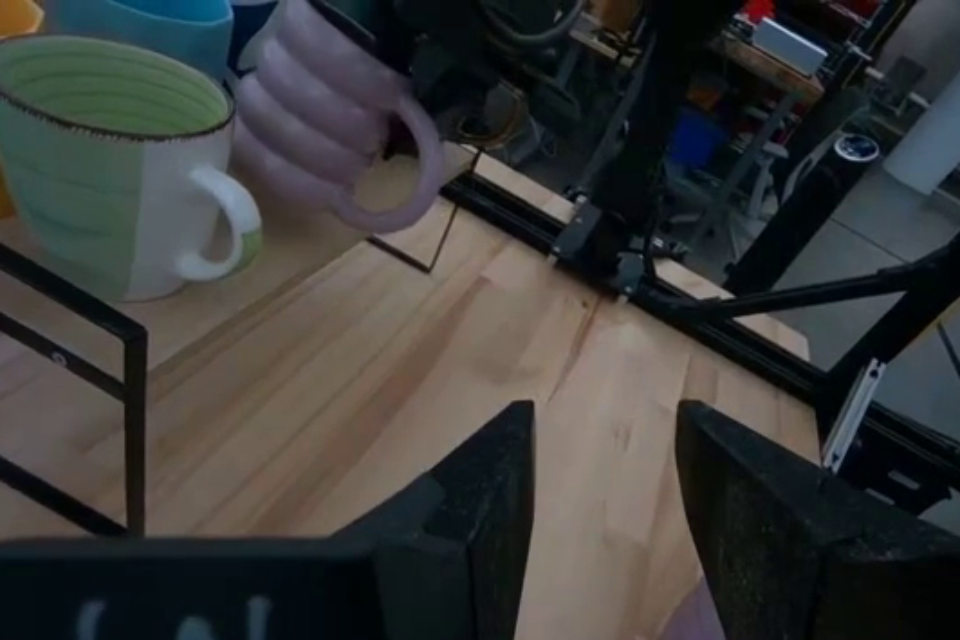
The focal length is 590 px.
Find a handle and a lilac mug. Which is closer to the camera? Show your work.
Handle: pixel (197, 269), depth ≈ 28.3 cm
Lilac mug: pixel (322, 98), depth ≈ 32.2 cm
Compare the depths: 28.3 < 32.2
Closer to the camera: handle
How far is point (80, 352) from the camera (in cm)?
26.7
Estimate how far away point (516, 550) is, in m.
0.09
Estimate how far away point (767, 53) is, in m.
2.52
